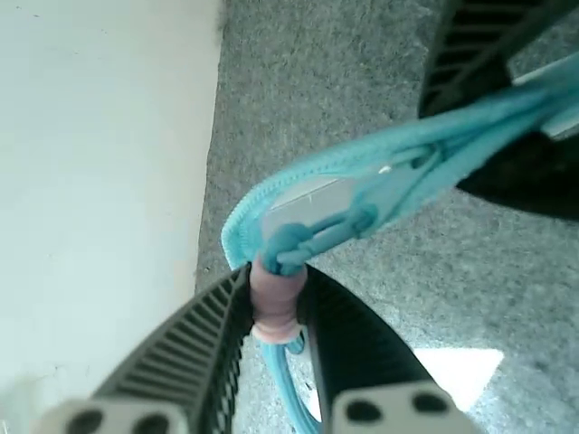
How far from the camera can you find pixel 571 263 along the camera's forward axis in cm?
26.1

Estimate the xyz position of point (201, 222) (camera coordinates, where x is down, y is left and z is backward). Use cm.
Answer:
(0.4, 11.5, -53.0)

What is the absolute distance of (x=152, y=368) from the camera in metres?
0.090

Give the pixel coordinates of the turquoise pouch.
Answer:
(362,185)

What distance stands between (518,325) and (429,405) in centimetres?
25.7

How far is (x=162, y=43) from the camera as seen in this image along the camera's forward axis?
0.413m

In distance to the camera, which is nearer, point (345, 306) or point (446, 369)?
point (345, 306)

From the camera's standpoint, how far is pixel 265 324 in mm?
123

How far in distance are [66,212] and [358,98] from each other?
0.309 m

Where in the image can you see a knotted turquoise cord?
(298, 240)

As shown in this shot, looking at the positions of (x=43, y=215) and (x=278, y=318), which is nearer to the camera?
(x=278, y=318)

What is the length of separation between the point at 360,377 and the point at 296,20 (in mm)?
354

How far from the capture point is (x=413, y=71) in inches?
11.97

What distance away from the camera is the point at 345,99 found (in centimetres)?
34.7

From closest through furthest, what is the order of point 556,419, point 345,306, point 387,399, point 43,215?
point 387,399, point 345,306, point 556,419, point 43,215

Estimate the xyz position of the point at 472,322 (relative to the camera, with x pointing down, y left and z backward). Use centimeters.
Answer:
(7.7, -13.7, -30.7)

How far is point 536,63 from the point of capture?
253mm

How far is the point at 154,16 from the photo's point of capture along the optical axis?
0.397 metres

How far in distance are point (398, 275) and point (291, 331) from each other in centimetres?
23.4
